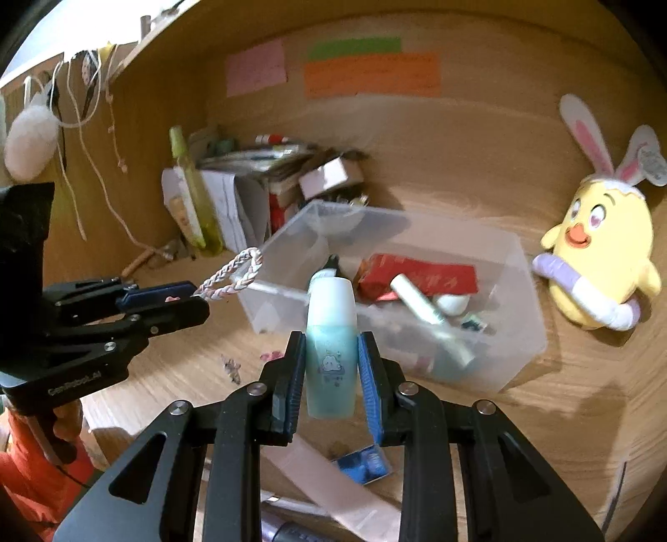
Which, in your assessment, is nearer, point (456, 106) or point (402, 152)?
point (456, 106)

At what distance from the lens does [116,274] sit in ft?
1.183

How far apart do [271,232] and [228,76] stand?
0.334 meters

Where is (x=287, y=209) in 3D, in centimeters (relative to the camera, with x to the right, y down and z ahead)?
(-6.1, -10.0, 37.0)

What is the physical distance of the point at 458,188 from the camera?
32.1 centimetres

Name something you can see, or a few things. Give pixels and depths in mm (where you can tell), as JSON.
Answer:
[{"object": "red packet", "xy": [421, 277], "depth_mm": 261}, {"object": "white tube", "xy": [417, 304], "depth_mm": 220}, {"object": "teal bottle", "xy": [332, 346], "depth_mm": 114}, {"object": "clear bin", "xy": [513, 334]}]

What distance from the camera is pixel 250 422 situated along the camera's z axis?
0.063 metres

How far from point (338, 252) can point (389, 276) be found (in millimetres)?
110

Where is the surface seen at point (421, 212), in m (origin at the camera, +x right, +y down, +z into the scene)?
(0.143, -0.100, 0.372)

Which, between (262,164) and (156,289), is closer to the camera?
(156,289)

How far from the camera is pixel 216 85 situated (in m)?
0.375

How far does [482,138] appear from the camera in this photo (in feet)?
0.852

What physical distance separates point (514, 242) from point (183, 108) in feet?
1.977

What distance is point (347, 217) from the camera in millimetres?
312

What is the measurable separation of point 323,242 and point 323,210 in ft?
0.151

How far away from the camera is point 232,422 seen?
61 millimetres

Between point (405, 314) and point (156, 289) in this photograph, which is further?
point (405, 314)

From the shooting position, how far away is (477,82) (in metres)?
0.214
